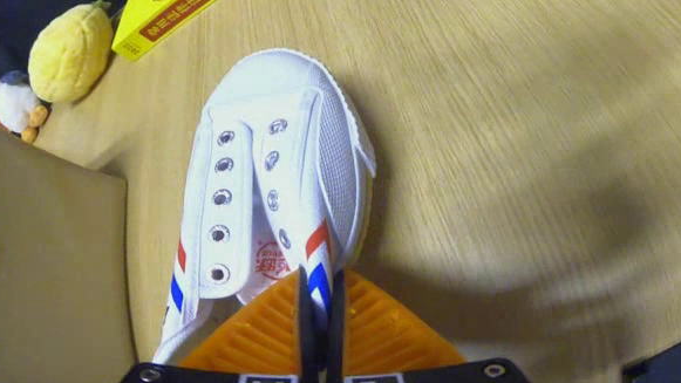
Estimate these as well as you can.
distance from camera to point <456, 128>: 20.1 cm
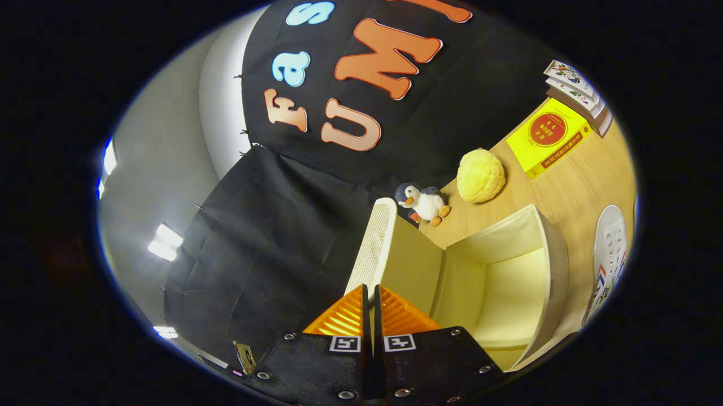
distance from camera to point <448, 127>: 61.7 cm
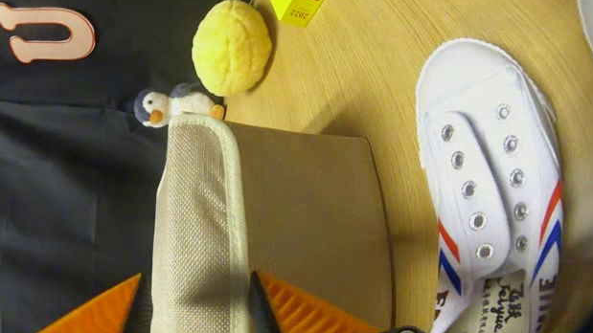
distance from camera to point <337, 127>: 33.0 cm
